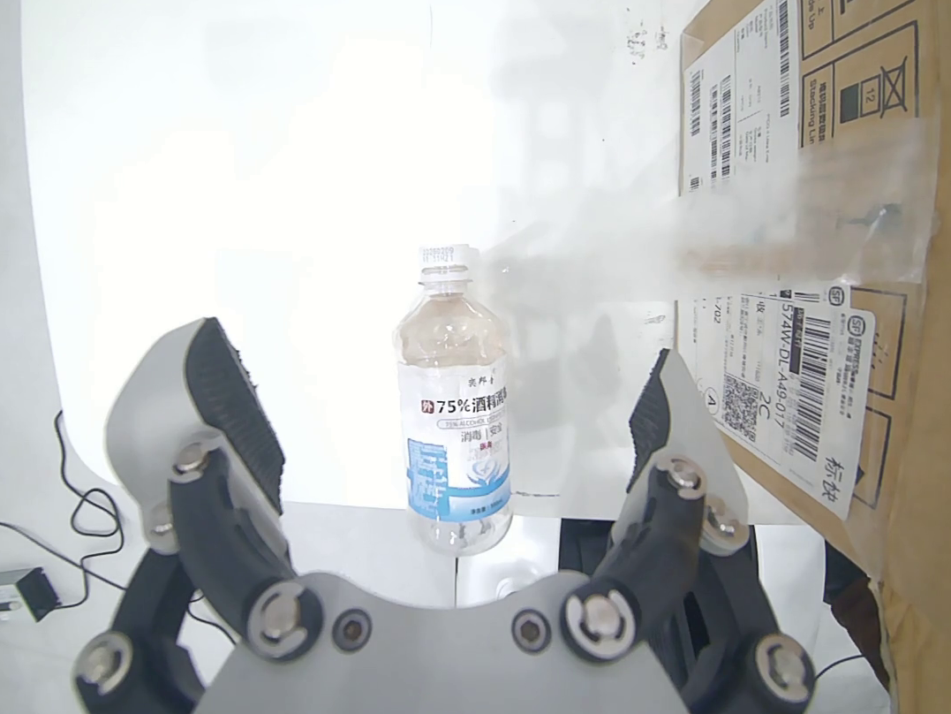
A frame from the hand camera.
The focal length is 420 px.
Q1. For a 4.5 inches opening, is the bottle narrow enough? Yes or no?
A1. yes

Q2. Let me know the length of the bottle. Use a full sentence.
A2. The physical length of the bottle comes to roughly 7.0 inches.

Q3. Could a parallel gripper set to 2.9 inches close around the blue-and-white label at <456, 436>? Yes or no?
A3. yes

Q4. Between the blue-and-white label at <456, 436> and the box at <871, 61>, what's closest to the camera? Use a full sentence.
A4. Checking the blue-and-white label at <456, 436> against the box at <871, 61>, the one with less depth is the box.

